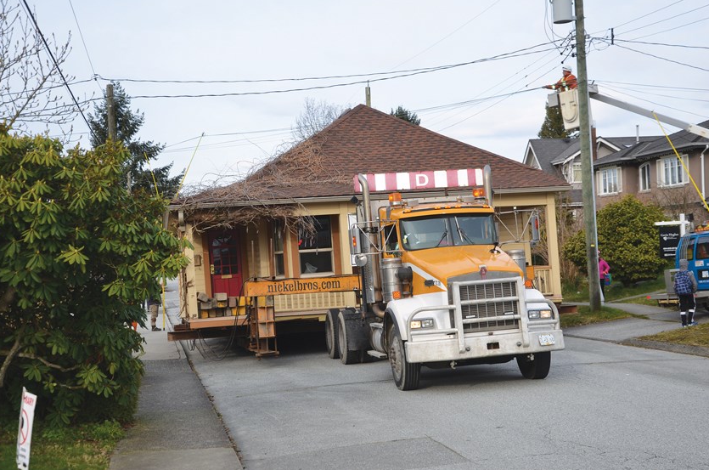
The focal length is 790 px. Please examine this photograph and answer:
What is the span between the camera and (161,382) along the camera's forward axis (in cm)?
1475

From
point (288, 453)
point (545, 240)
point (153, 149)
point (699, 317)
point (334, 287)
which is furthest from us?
point (153, 149)

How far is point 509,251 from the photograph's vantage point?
522 inches

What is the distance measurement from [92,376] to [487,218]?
7047 mm

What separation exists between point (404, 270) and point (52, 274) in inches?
221

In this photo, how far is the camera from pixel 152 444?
29.7 ft

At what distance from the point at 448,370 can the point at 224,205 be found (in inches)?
288

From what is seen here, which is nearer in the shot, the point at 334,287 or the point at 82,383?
the point at 82,383

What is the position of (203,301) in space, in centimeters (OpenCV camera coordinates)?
(-359, 157, 1883)

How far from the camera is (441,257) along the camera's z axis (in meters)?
12.5

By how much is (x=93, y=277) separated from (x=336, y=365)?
7.34 m

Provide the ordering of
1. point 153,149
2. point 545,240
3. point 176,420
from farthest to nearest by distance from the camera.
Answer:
1. point 153,149
2. point 545,240
3. point 176,420

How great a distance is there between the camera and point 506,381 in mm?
12459

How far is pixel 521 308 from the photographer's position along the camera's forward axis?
1166 cm

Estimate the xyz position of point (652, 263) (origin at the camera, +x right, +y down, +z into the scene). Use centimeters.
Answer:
(1019, 96, 2707)

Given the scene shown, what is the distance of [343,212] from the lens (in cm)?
1997

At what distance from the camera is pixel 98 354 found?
9.42 metres

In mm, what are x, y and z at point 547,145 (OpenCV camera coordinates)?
(14591, -6749, 59920)

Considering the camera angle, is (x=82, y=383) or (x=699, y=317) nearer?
(x=82, y=383)

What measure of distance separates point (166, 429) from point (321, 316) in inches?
339

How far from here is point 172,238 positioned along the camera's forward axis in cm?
934

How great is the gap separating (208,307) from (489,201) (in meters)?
7.87

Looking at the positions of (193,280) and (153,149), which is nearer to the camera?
(193,280)
